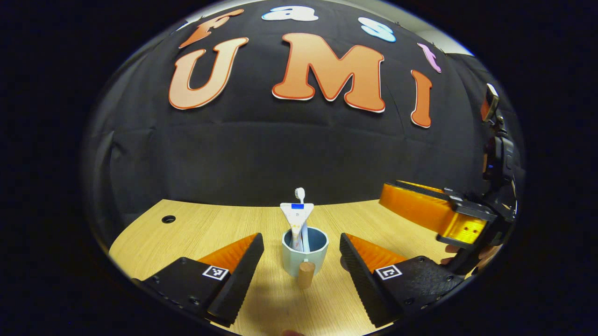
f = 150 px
the camera and the short wooden handle peg at (306, 274) less than 9 cm apart?
No
Is it more than 30 cm from the camera to the spot at pixel (230, 128)?
Yes
Checking: how far is the desktop at (196, 228) from my camera right now? Round it.
34 cm
Depth estimate for the spot at pixel (286, 157), please. Round it.
47 cm
Along the viewing direction, how far away is the spot at pixel (359, 163)? Round it.
51 cm
What's the difference between how far the spot at pixel (414, 145) is and how far the spot at pixel (202, 157) is from the camera? Round it.
8 cm
how far between the desktop at (196, 228) and the spot at pixel (202, 157)
Round it.
26 cm
How far do you reckon the spot at pixel (359, 163) is from the short wooden handle peg at (306, 274)? Round it.
46 cm
